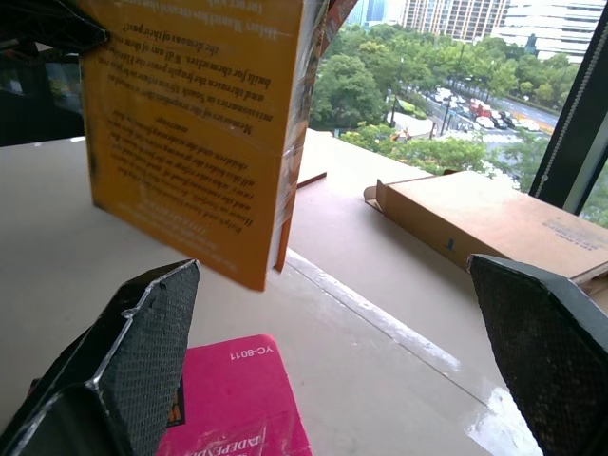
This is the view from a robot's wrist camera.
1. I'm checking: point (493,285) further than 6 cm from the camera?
Yes
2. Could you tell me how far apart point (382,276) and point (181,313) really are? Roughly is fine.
About 30 cm, straight-line.
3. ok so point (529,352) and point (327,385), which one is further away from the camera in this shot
Point (327,385) is deeper.
